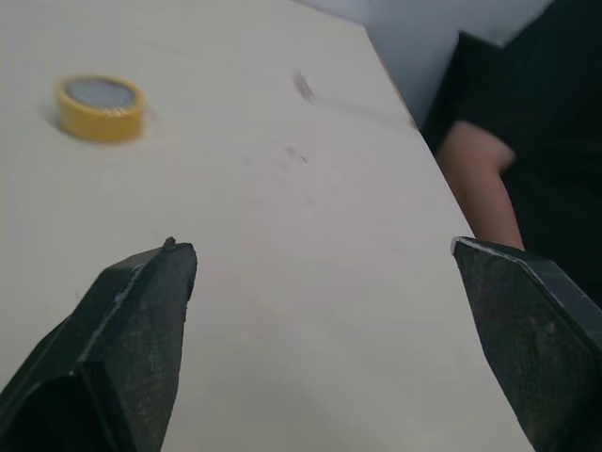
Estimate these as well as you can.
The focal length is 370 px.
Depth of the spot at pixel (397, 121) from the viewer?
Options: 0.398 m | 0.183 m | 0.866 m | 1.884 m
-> 0.398 m
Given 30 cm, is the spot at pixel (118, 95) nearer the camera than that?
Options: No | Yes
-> Yes
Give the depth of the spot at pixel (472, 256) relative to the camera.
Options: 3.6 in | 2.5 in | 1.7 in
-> 3.6 in
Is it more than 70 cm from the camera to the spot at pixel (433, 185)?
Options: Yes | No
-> No
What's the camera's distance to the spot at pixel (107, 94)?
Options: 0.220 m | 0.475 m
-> 0.220 m
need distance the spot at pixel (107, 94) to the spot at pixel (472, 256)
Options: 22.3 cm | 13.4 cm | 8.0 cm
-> 22.3 cm
